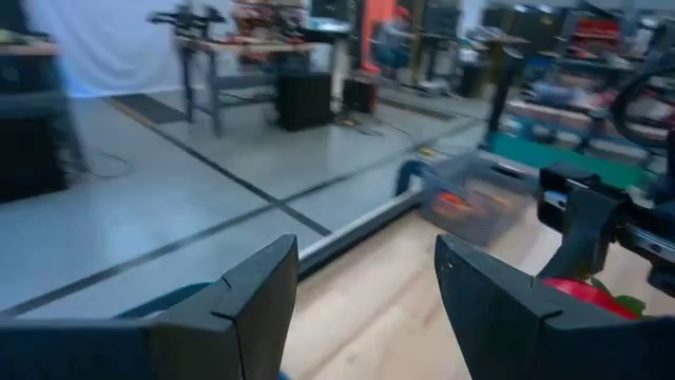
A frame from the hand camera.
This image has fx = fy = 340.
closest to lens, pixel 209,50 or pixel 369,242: pixel 369,242
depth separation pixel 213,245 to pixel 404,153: 1.53 m
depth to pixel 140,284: 1.56 m
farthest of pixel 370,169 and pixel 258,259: pixel 370,169
